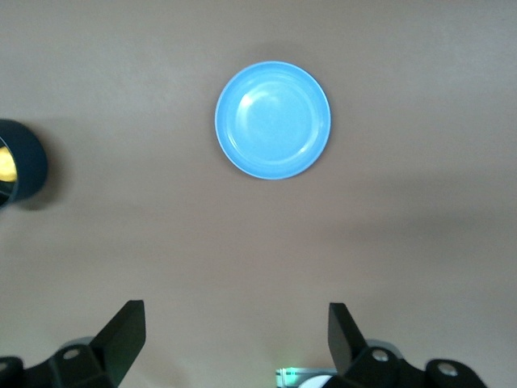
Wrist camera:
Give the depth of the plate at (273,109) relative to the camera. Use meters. 0.552 metres.
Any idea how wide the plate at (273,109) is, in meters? 0.201 metres.
